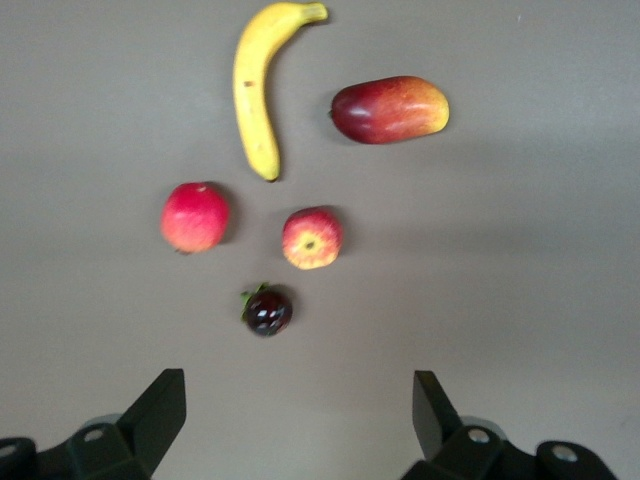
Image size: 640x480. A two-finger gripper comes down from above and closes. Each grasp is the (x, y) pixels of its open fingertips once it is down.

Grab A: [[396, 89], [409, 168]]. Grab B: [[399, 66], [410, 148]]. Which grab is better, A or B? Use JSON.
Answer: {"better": "B", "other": "finger_hits_object"}

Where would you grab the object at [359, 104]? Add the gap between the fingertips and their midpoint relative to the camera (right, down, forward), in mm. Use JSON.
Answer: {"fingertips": [[381, 69], [392, 151]], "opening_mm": 85, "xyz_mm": [68, -142, 413]}

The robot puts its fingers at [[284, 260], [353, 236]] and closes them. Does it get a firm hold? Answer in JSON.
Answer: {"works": true}

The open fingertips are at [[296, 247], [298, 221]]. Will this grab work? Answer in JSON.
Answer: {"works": false, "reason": "too_narrow"}

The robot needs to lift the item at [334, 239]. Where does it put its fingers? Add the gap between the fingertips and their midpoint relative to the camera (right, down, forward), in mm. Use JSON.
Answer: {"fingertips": [[278, 219], [348, 249]], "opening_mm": 88, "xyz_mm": [-11, -11, 448]}

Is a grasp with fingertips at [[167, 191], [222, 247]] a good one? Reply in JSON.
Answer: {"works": true}

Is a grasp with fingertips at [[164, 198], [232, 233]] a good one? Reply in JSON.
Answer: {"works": true}

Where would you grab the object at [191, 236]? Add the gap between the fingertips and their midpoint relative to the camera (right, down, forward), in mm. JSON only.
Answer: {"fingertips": [[176, 181], [216, 250]], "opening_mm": 90, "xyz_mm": [-146, -32, 450]}

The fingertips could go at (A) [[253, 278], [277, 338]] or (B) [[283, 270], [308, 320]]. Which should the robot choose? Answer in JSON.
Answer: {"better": "A", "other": "misses"}

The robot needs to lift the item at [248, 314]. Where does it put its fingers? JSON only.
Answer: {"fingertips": [[257, 280], [282, 333]]}

